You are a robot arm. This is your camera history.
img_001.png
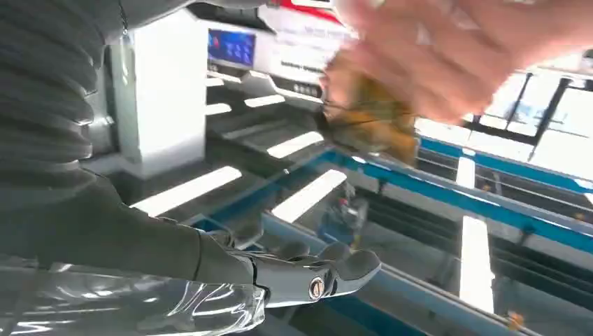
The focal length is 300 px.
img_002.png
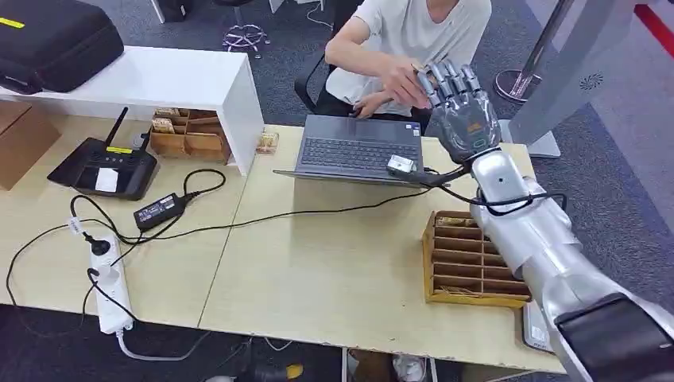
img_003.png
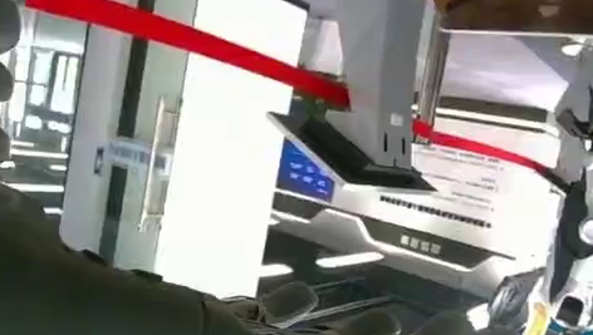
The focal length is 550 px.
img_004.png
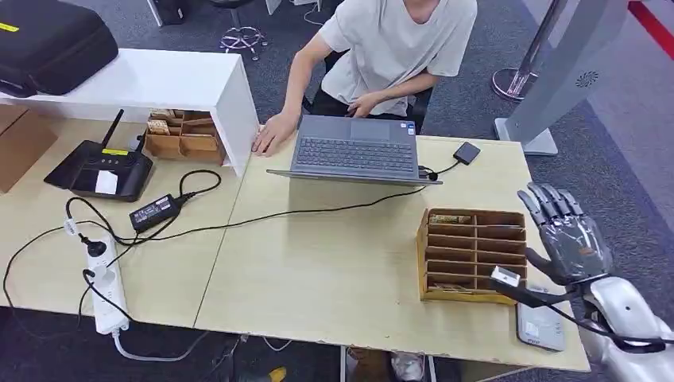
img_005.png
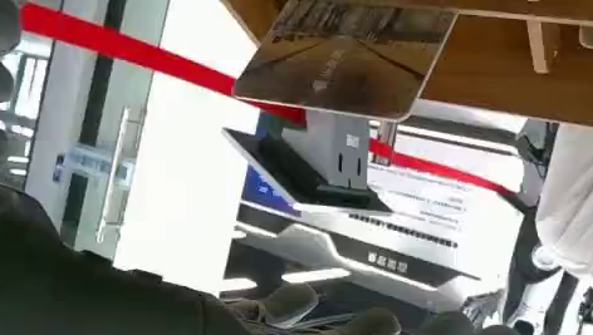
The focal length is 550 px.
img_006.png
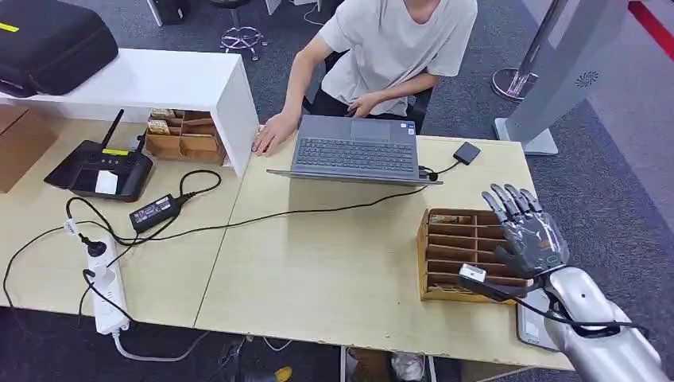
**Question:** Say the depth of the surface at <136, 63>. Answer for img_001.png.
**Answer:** It's roughly 289cm from the lens.

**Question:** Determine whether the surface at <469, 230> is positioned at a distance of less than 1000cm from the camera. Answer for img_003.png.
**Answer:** Yes

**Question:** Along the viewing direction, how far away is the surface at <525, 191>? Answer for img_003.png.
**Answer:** Its depth is about 673cm.

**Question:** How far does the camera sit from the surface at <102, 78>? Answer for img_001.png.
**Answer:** Depth: 323cm.

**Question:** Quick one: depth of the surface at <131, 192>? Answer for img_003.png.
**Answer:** About 352cm from the camera.

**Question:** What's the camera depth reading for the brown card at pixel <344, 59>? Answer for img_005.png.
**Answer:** 14cm or so.

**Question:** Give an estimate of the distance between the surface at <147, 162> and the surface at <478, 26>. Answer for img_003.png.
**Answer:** Close to 342cm.

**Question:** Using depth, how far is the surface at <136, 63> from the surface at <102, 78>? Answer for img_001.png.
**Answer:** Estimated: 65cm.

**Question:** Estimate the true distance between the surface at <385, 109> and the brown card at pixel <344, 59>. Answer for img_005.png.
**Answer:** I'd say 2cm.

